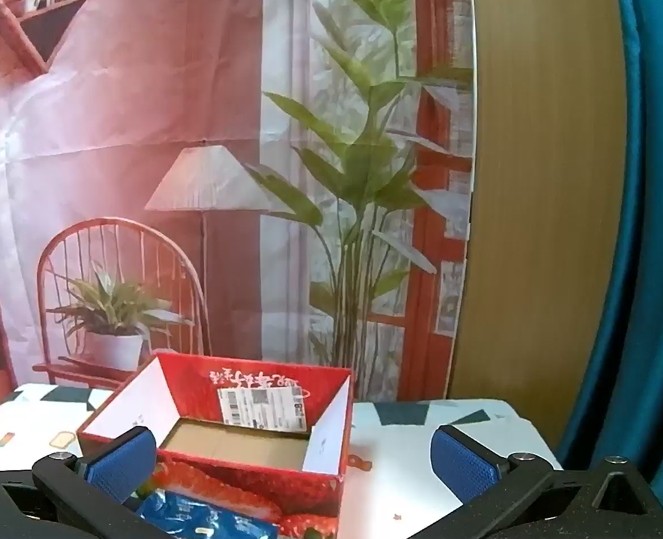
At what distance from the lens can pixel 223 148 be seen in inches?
29.16

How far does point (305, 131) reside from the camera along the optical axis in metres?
0.738

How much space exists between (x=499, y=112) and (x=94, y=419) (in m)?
0.810

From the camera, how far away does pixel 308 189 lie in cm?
76.6

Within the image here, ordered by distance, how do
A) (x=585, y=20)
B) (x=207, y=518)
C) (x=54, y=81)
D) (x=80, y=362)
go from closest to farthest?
(x=207, y=518), (x=585, y=20), (x=54, y=81), (x=80, y=362)

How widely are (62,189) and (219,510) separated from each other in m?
0.722

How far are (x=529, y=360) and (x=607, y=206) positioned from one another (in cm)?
32.9

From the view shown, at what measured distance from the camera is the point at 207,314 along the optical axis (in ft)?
2.696

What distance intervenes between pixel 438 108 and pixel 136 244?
0.632m

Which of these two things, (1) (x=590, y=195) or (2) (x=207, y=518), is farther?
(1) (x=590, y=195)

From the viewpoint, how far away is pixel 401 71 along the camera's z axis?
714 mm

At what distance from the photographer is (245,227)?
0.780 metres

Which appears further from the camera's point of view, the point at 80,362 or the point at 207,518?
the point at 80,362

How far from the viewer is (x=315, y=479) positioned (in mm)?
366

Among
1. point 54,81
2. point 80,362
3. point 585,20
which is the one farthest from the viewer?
point 80,362

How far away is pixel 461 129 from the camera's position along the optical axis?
29.11 inches

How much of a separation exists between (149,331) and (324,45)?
666 mm

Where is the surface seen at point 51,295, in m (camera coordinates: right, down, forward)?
(-0.620, 0.040, 0.797)

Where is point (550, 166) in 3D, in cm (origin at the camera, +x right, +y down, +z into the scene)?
(38.9, -19.2, 67.1)

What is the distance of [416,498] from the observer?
49.6 centimetres

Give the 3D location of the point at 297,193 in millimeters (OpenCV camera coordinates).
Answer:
(-59, -139, 767)

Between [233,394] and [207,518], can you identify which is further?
[233,394]

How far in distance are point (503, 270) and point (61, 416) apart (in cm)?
86.0
